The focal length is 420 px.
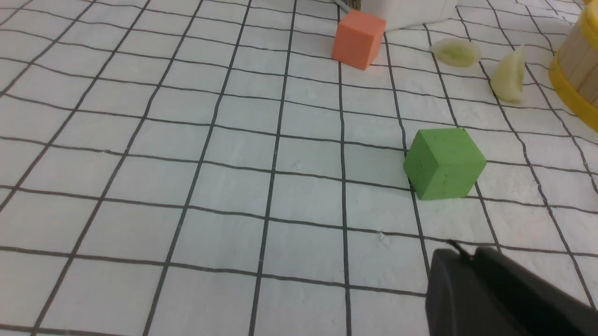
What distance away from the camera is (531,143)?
36.4 cm

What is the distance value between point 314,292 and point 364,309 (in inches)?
1.12

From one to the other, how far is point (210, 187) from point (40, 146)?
0.387ft

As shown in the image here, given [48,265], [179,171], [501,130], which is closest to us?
[48,265]

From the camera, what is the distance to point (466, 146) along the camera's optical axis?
28.6 cm

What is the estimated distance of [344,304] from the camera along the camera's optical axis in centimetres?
23.2

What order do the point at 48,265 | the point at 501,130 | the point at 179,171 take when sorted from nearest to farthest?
1. the point at 48,265
2. the point at 179,171
3. the point at 501,130

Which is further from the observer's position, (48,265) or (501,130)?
(501,130)

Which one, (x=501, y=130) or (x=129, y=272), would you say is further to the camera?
(x=501, y=130)

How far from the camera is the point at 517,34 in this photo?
0.53m

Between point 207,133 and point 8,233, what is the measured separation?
138mm

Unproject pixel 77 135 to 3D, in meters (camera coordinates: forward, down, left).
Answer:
(0.296, -0.027, 0.157)

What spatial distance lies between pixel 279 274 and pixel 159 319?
0.07m

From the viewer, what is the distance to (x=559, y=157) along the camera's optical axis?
35.7cm

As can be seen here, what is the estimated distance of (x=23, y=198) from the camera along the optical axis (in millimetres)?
253

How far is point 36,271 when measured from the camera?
0.22m

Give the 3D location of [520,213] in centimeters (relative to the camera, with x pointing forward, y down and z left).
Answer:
(30.1, 2.9, -15.5)

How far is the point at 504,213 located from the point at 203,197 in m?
0.21

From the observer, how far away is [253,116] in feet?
1.11

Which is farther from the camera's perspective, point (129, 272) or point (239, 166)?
point (239, 166)

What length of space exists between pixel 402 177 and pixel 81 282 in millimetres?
216

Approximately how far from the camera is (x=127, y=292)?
8.71 inches

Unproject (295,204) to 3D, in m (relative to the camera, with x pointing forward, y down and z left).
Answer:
(0.278, 0.021, 0.005)
